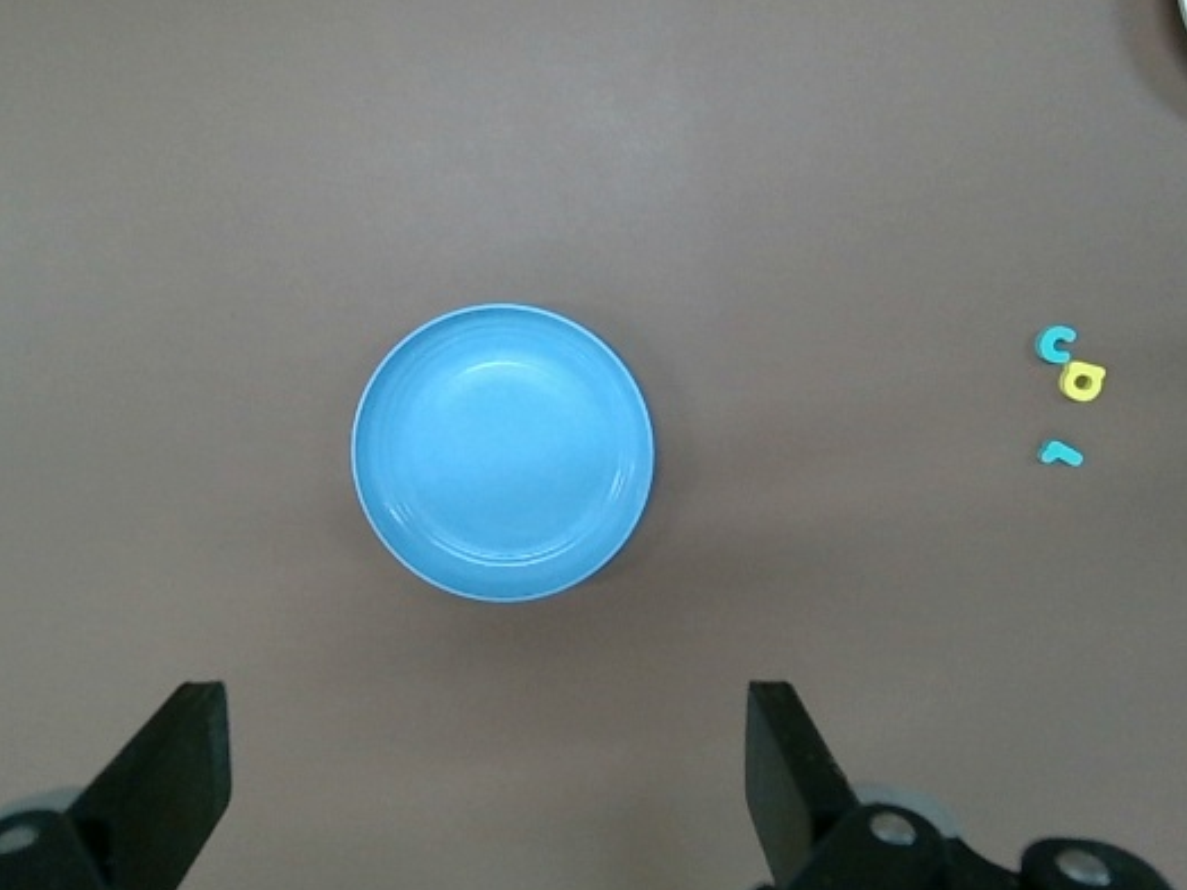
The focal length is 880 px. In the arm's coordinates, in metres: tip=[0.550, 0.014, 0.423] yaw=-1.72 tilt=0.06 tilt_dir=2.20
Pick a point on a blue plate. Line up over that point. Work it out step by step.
Blue plate: at (501, 426)
Going straight down, the gripper lands at: (560, 377)
Gap right in the image ≈ -0.039 m
Gap up in the image ≈ -0.033 m
Image right, in the arm's axes = (cos(yaw), sin(yaw)) = (cos(-1.72), sin(-1.72)) = (-0.149, -0.989)
Image up, in the arm's axes = (-sin(yaw), cos(yaw)) = (0.989, -0.149)
Move = gap right × image right + gap up × image up = -0.039 × (-0.149, -0.989) + (-0.033) × (0.989, -0.149) = (-0.027, 0.043) m
Target = tip + move = (0.550, 0.014) + (-0.027, 0.043) = (0.523, 0.057) m
Distance to move = √((-0.027)² + 0.043²) = 0.051 m
Lined up before moving (within 0.02 m)? 0.051 ≥ 0.02, so no
